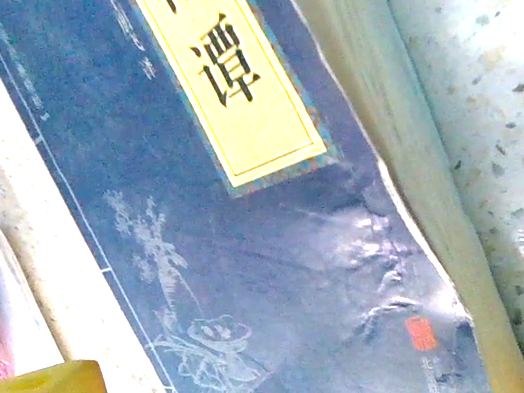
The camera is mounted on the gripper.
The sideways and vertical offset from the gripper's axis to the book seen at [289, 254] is seven millimetres left and eighteen millimetres up.
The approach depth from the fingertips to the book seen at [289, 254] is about twenty millimetres.
